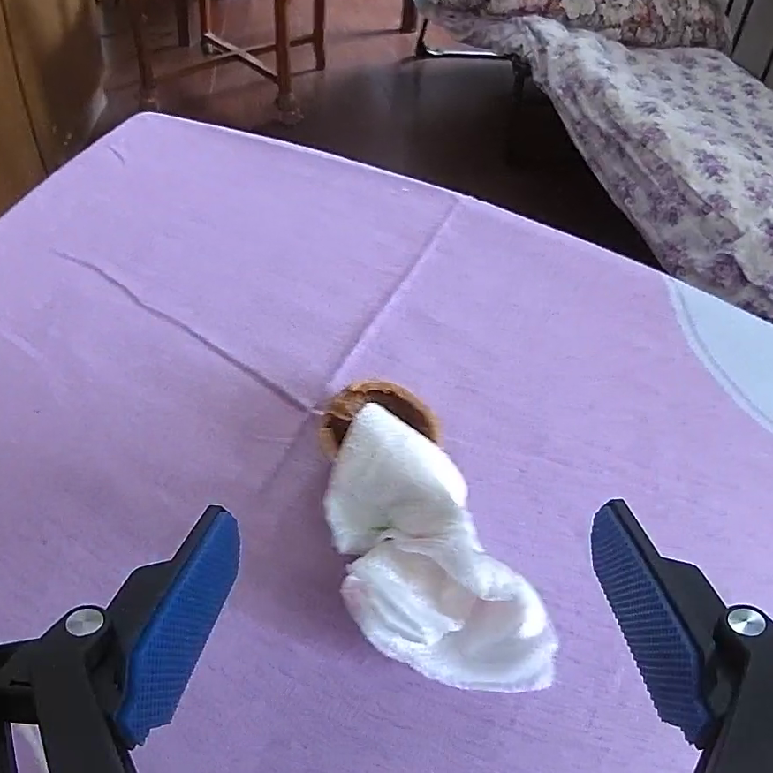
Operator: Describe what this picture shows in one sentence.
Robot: A gripper with two blue-padded jaws is open over a crumpled white tissue or cloth that lies partly over a small round brown object on a purple-covered table, with wooden furniture and a floral-covered bed or couch in the background.
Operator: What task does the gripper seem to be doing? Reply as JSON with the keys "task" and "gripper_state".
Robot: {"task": "picking up or placing the crumpled white tissue or cloth", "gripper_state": "open"}
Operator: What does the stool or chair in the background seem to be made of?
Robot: It seems to be made of wood.
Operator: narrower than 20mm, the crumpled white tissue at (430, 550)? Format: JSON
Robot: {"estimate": false}
